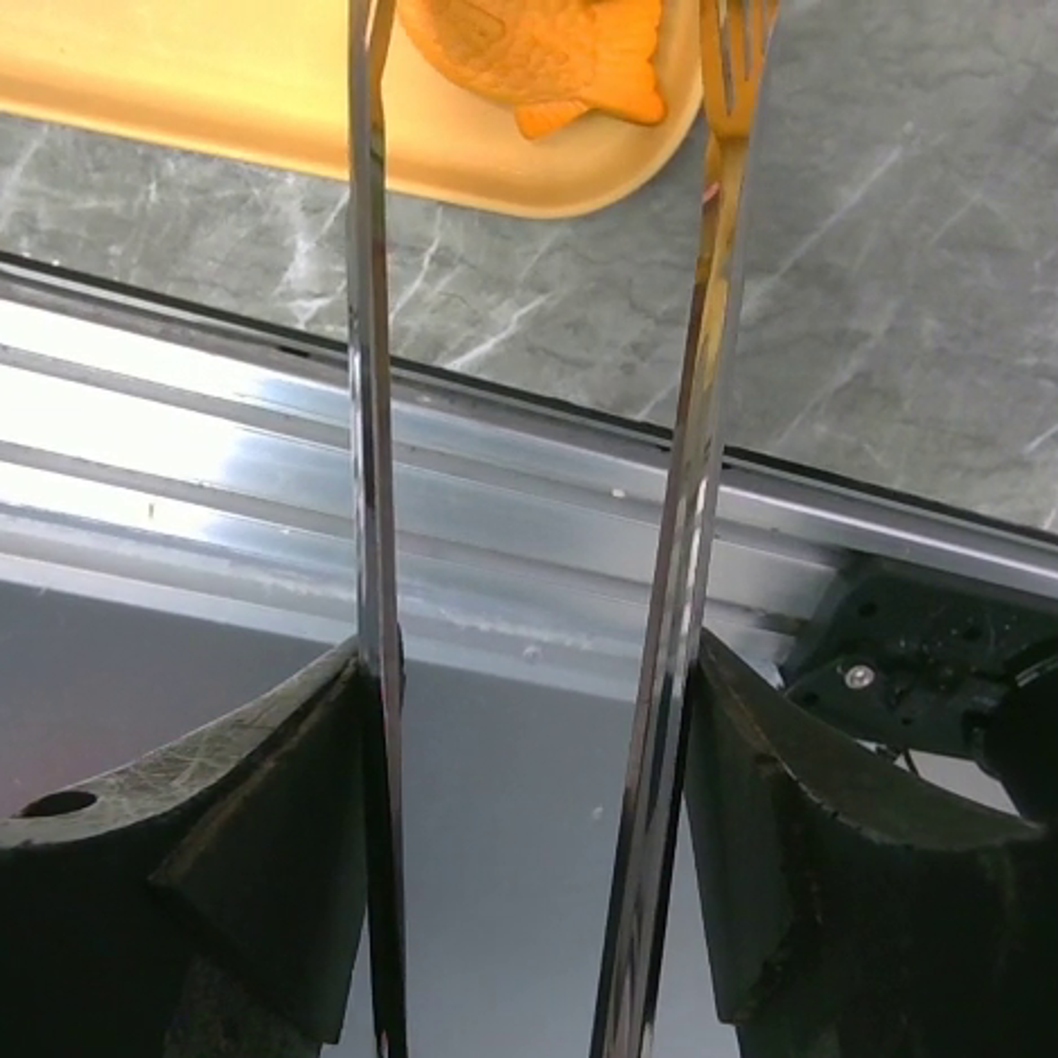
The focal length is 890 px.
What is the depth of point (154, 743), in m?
0.298
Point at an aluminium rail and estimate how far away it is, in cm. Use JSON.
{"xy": [168, 452], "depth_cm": 24.1}
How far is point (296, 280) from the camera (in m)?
0.219
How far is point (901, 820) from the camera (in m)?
0.071
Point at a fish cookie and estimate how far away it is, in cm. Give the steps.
Pixel: (529, 57)
Edges: (434, 69), (655, 69)
Apparent span = 655 - 434 = 221 px
Physical span ≈ 4.7 cm
Distance = focal length * physical span / apparent span = 890 * 4.7 / 221 = 18.9 cm
